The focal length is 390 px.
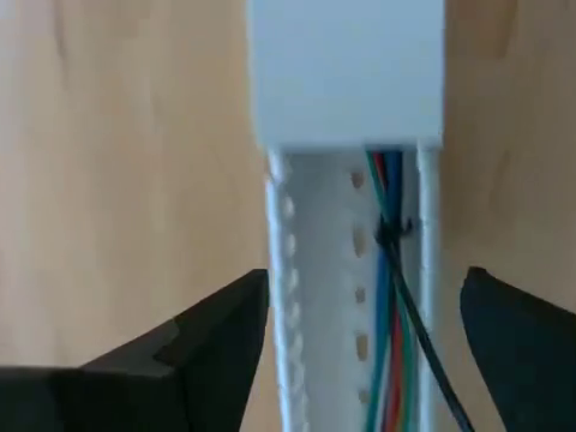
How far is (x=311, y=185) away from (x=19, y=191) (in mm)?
134

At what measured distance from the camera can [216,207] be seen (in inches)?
6.54

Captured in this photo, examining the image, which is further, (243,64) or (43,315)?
(43,315)

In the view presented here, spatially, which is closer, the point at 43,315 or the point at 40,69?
the point at 40,69

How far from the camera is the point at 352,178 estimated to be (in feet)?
0.483

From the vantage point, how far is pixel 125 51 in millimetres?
158

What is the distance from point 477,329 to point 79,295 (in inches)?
6.98

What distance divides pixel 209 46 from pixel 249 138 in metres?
0.037

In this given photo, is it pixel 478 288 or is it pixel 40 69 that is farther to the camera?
pixel 40 69

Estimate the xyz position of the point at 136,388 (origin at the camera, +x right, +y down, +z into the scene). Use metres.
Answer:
(-0.018, 0.021, 0.048)

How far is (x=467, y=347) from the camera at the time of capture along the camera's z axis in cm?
15.7

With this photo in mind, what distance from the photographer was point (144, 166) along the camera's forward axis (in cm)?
16.9

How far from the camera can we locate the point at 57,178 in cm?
17.9

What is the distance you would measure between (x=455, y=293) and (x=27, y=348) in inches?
8.31

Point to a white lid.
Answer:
[347, 60]

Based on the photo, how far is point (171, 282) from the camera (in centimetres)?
18.0

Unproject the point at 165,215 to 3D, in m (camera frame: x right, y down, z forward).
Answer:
(-0.052, 0.000, 0.172)

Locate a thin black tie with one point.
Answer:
[393,228]

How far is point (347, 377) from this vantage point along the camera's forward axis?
0.168 m

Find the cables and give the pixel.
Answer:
(393, 330)
